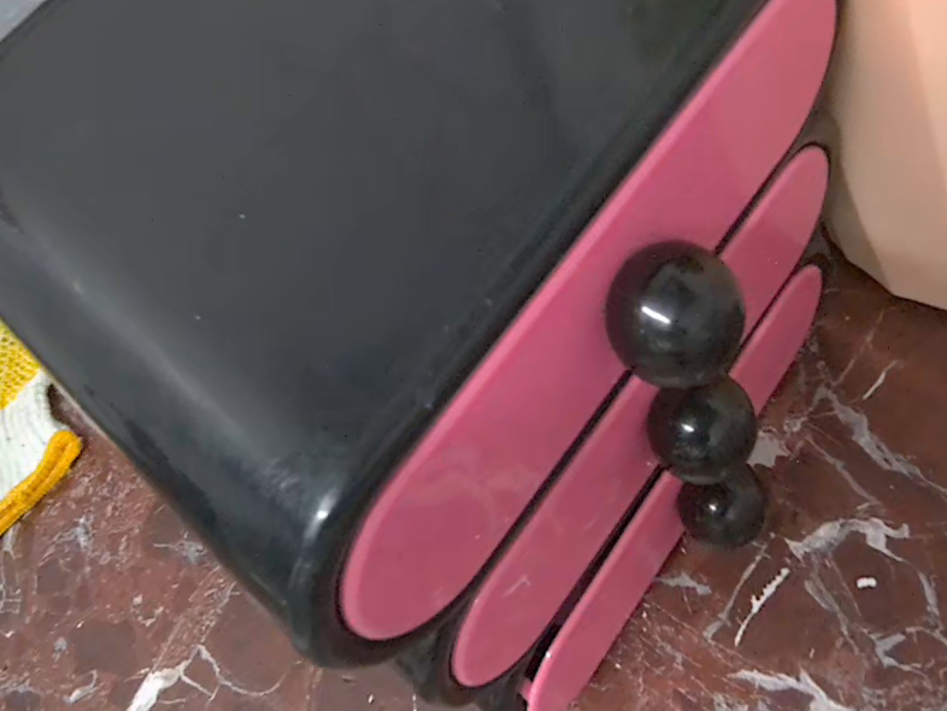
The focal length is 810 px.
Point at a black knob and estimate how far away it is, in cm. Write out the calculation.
Pixel: (674, 301)
Edges: (645, 379), (705, 249)
Apparent size = sqrt((705 - 645)^2 + (379 - 249)^2) = 143 px
Actual size: about 3.0 cm
Distance = focal length * actual size / apparent size = 810 * 3.0 / 143 = 17.0 cm
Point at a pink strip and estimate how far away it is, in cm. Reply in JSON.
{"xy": [489, 452], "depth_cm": 17.0}
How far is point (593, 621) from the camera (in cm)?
25.9
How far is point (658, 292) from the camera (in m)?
0.173
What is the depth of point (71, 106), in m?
0.211
